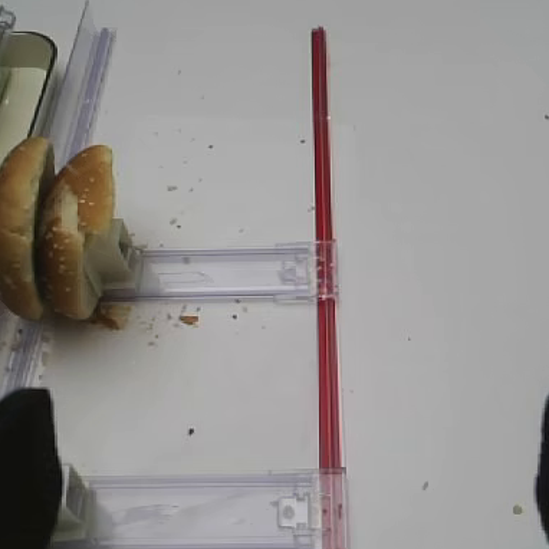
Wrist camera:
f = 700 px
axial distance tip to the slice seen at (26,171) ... 8.3 inches
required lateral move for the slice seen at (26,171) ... left
